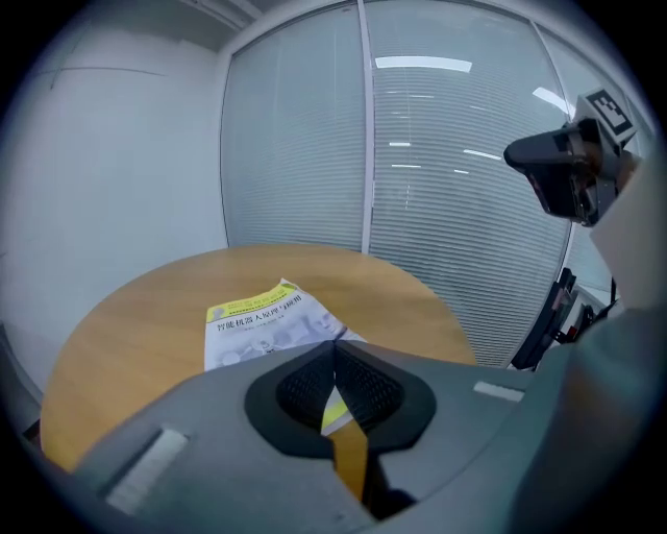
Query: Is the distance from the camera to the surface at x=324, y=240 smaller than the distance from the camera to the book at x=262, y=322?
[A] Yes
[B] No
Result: [B]
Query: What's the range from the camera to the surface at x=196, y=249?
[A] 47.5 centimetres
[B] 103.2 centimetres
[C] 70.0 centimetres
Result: [B]
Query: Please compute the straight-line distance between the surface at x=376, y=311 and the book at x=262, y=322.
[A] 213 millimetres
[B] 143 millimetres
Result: [A]
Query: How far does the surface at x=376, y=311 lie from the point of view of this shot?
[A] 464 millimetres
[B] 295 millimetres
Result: [B]
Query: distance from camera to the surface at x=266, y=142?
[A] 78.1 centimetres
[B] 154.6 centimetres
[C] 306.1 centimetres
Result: [A]
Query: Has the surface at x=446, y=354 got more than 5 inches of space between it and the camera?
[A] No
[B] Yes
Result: [B]
